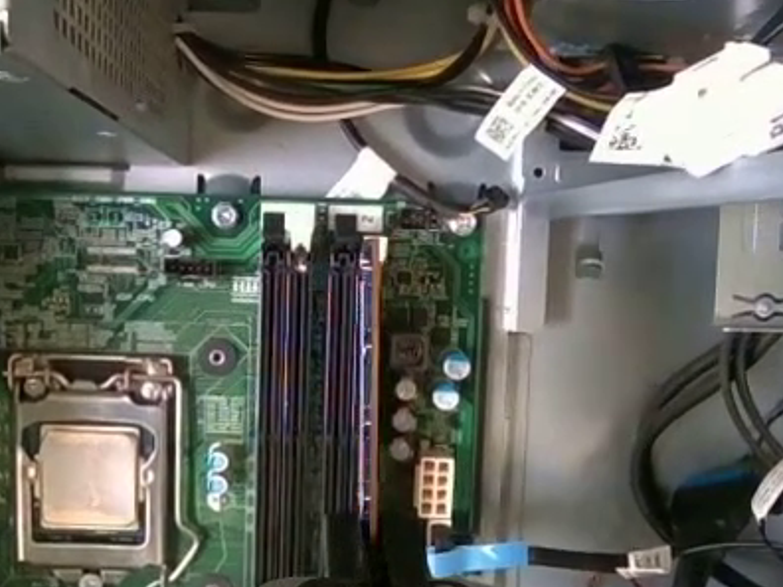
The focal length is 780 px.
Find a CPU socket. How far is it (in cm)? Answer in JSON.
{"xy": [95, 416], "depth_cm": 23.8}
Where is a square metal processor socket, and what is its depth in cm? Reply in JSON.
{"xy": [86, 461], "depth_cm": 23.8}
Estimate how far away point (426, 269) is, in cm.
24.0
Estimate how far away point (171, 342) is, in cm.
24.1
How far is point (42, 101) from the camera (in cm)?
13.0
